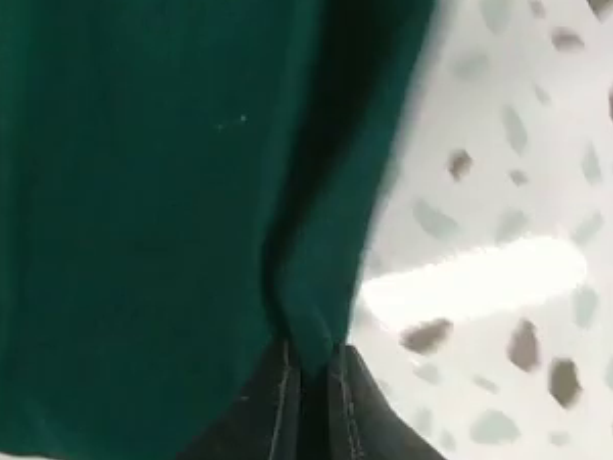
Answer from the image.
Q: Could you estimate how far point (146, 234) is from the camera in mm? Digits only.
A: 285
Q: Where along the depth axis is point (403, 15), counting from the camera in mm? Digits only.
A: 273
Q: Estimate how far from the lens point (135, 236) is. [mm] Digits only.
A: 286
Q: Give me the range from the camera to point (1, 434). [mm] Digits only.
A: 294
Q: Point (532, 244) — depth in mm? Digits only.
A: 306
